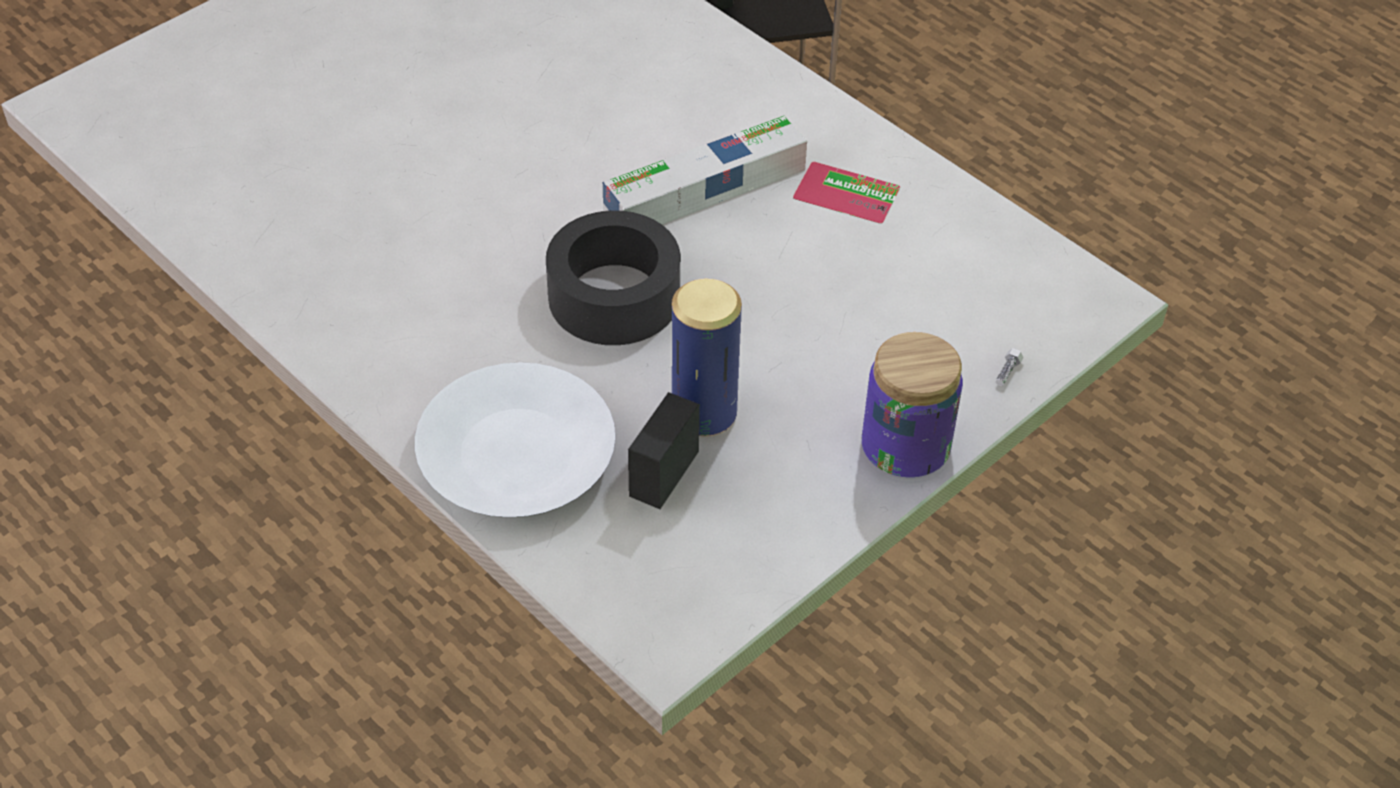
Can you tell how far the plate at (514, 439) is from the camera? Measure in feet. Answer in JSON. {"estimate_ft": 4.9}
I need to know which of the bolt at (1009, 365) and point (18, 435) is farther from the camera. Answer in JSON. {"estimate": "point (18, 435)"}
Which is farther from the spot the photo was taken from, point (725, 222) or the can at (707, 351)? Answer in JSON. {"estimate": "point (725, 222)"}
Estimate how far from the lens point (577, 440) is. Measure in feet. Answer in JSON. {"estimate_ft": 4.9}
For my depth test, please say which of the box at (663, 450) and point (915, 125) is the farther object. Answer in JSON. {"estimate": "point (915, 125)"}
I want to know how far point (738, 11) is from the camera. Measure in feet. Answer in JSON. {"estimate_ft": 9.1}
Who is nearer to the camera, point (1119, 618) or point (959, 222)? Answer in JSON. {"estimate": "point (959, 222)"}
